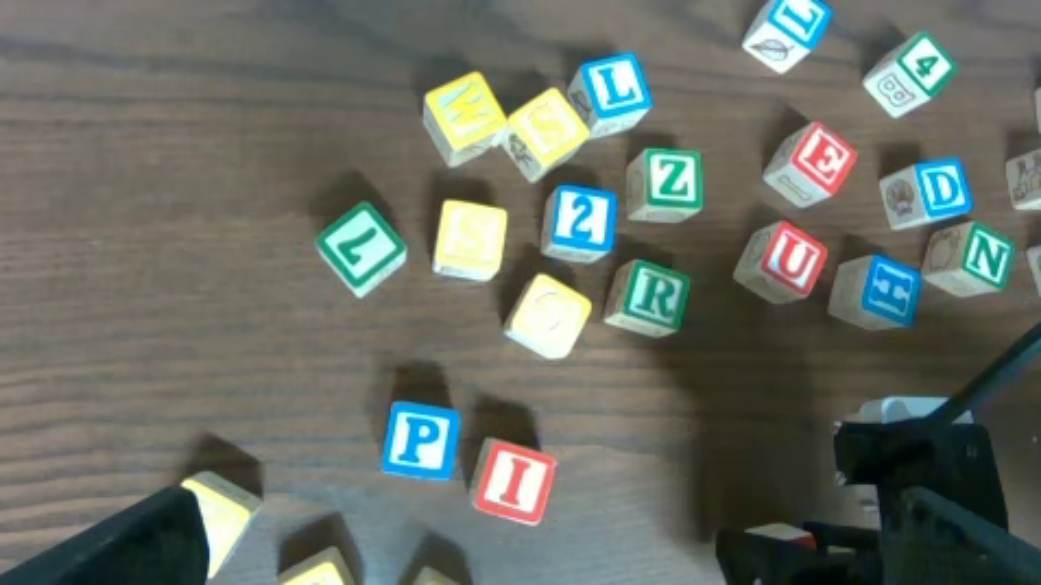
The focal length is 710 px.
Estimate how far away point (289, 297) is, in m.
0.337
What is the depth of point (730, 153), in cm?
39.5
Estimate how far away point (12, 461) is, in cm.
30.5
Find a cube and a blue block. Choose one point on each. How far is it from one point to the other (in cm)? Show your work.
Cube: at (361, 245), depth ~ 31.7 cm
Blue block: at (424, 424), depth ~ 31.1 cm
Difference across the image ~ 8.4 cm
Depth difference = 31.7 - 31.1 = 0.6 cm
Total distance = sqrt(difference across the image**2 + depth difference**2) = sqrt(8.4**2 + 0.6**2) = 8.4 cm
